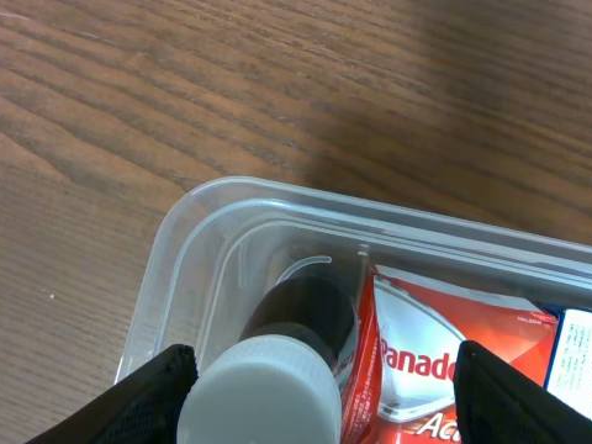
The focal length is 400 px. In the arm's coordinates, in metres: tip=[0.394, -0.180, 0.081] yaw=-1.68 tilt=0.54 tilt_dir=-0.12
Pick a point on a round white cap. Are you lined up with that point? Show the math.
Round white cap: at (264, 395)
Where the gripper would land: (310, 364)
Offset right in the picture: about -0.008 m
Offset up in the picture: about 0.002 m
Picture right, in the arm's axes = (cos(yaw), sin(yaw)) = (cos(-1.68), sin(-1.68)) = (-0.109, -0.994)
Picture up, in the arm's axes = (-sin(yaw), cos(yaw)) = (0.994, -0.109)
Move = offset right * picture right + offset up * picture up = -0.008 * (-0.109, -0.994) + 0.002 * (0.994, -0.109) = (0.003, 0.008) m
New position = tip + move = (0.394, -0.180) + (0.003, 0.008) = (0.397, -0.172) m
Distance to move = sqrt(0.003^2 + 0.008^2) = 0.009 m
Lined up (within 0.02 m)? 0.009 < 0.02, so yes
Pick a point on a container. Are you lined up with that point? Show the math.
Container: at (250, 228)
Where the gripper would land: (310, 364)
Offset right in the picture: about -0.028 m
Offset up in the picture: about 0.039 m
Picture right, in the arm's axes = (cos(yaw), sin(yaw)) = (cos(-1.68), sin(-1.68)) = (-0.109, -0.994)
Picture up, in the arm's axes = (-sin(yaw), cos(yaw)) = (0.994, -0.109)
Move = offset right * picture right + offset up * picture up = -0.028 * (-0.109, -0.994) + 0.039 * (0.994, -0.109) = (0.042, 0.024) m
New position = tip + move = (0.394, -0.180) + (0.042, 0.024) = (0.436, -0.156) m
Distance to move = sqrt(0.042^2 + 0.024^2) = 0.048 m
Lined up (within 0.02 m)? 0.048 >= 0.02, so no
